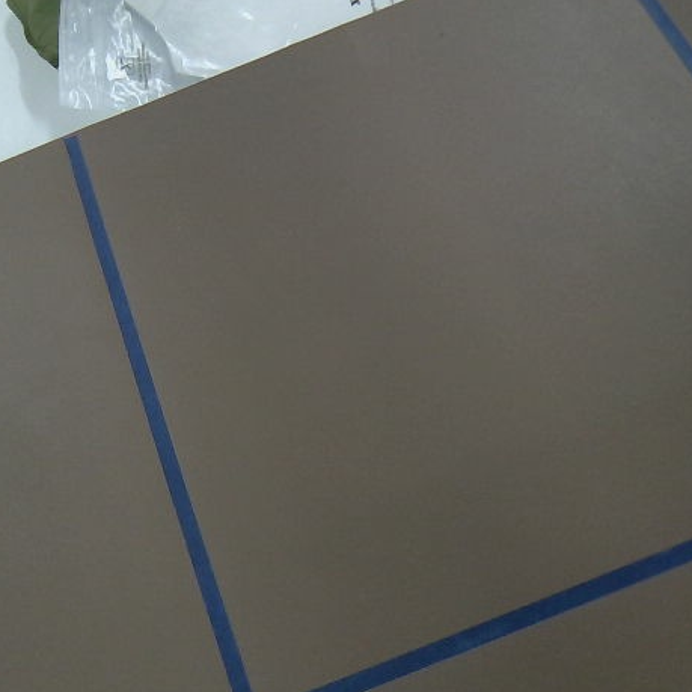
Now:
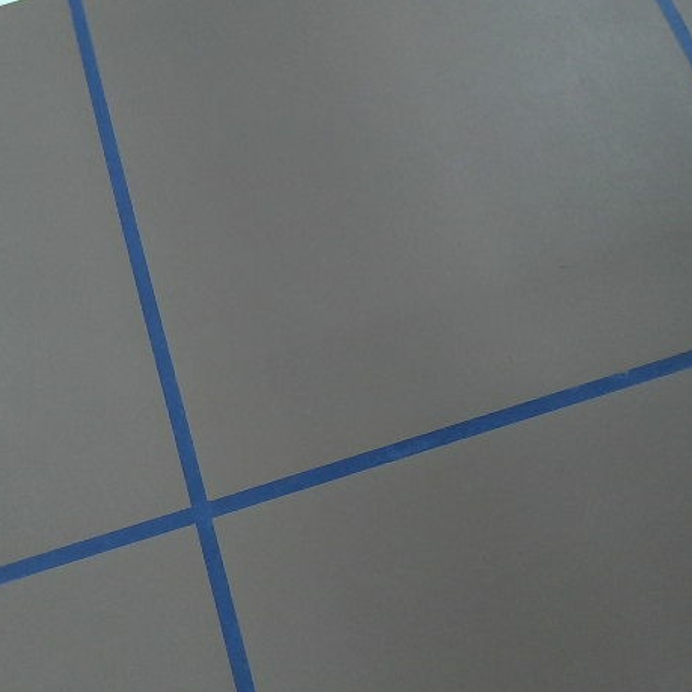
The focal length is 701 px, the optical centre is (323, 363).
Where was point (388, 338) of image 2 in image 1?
[443, 505]
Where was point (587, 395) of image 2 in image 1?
[679, 560]
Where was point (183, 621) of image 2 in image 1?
out of view
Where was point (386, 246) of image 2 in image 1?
[431, 396]
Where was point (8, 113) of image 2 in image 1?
[13, 279]
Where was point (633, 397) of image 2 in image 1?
out of view
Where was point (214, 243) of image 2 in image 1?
[242, 407]
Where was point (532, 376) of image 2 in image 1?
[613, 540]
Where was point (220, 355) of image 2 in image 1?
[258, 536]
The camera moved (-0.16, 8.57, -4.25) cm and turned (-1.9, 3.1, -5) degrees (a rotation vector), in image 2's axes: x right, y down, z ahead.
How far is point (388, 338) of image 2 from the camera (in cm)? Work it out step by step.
Same point in image 1: (443, 505)
Lens distortion: small
Corrected for the turn = (443, 505) rotated by (1.9, -3.1, 5) degrees = (392, 488)
Parallax in y = 488 - 338 = 150 px
Pixels from centre = 488 - 363 = 125 px
Depth = (focal length * move down - pixels from centre * move ahead) / parallax = (701 * 8.57 - 125 * (-4.25)) / 150 = (6007.57 - (-531.25)) / 150 = 6538.82 / 150 = 43.6 cm
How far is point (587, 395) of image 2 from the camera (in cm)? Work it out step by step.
Same point in image 1: (679, 560)
Lens distortion: small
Corrected for the turn = (679, 560) rotated by (1.9, -3.1, 5) degrees = (613, 558)
Parallax in y = 558 - 395 = 163 px
Pixels from centre = 558 - 363 = 195 px
Depth = (focal length * move down - pixels from centre * move ahead) / parallax = (701 * 8.57 - 195 * (-4.25)) / 163 = (6007.57 - (-828.75)) / 163 = 6836.32 / 163 = 41.9 cm
